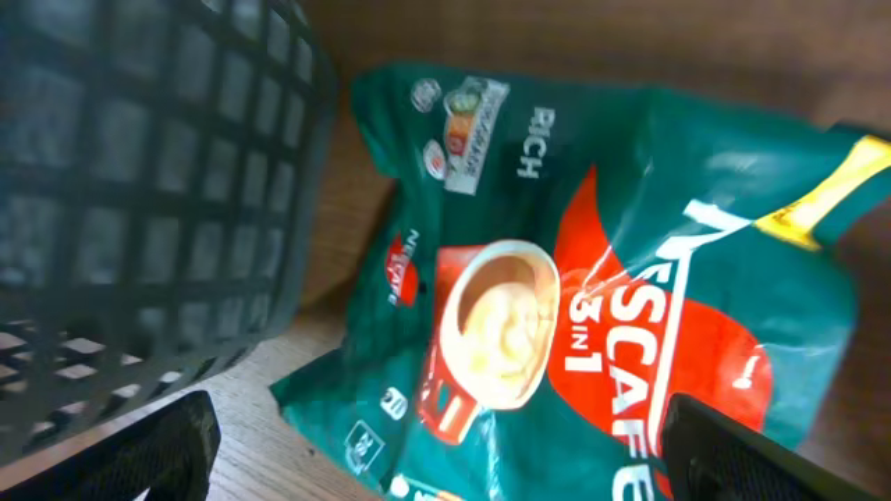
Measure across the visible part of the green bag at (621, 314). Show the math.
Actual size ≈ 20.6 cm
Opposite edges: (369, 255), (837, 365)
Size in the image = √((837 - 369)² + (365 - 255)²) = 481 px
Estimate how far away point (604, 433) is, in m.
0.170
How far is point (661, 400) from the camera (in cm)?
17.9
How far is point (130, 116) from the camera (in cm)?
14.8
